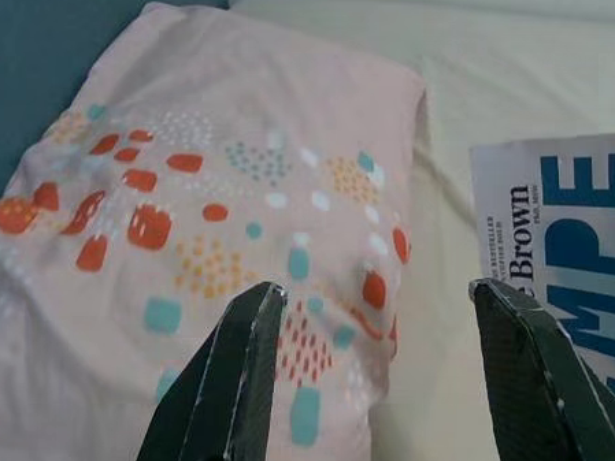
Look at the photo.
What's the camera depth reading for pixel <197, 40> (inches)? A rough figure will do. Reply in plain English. Pixel <197, 40> is at a depth of 25 in.
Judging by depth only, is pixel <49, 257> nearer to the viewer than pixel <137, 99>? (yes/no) Yes
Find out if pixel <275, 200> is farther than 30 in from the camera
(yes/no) No
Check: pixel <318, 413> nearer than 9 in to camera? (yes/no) No
